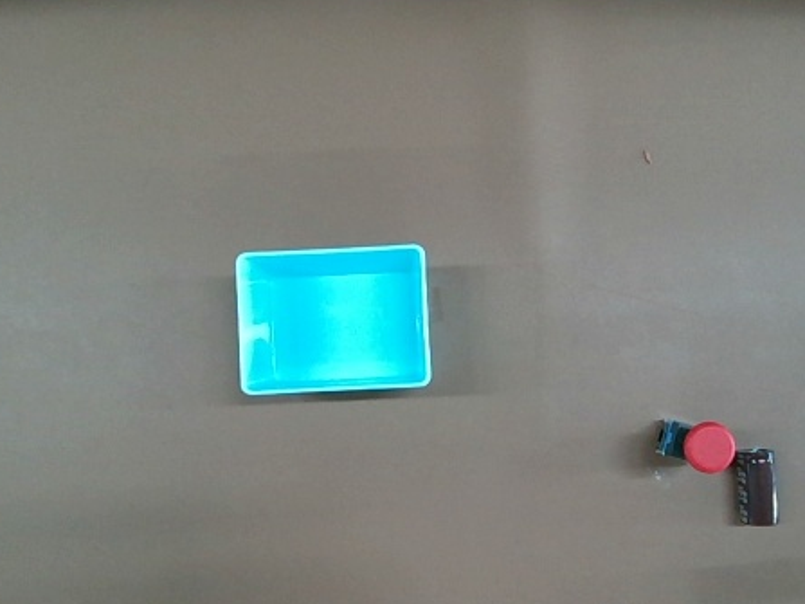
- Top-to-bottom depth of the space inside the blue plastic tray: 7 centimeters
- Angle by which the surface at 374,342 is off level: 1°
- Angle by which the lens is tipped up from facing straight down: 7°
